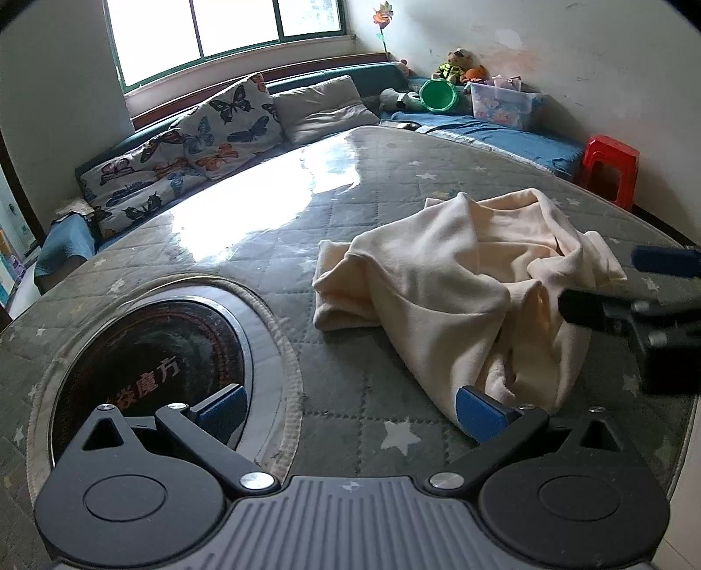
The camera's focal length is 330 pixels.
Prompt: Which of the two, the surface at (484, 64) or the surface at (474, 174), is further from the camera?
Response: The surface at (484, 64)

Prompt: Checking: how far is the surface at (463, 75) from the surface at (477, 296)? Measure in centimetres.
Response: 223.9 centimeters

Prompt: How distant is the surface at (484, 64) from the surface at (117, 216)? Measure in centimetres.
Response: 232.5 centimeters

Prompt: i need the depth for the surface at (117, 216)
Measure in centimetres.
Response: 118.9 centimeters

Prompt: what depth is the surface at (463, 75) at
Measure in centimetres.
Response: 166.7 centimeters

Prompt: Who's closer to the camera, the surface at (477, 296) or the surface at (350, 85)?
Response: The surface at (477, 296)

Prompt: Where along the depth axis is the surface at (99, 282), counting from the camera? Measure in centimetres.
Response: 35.2 centimeters

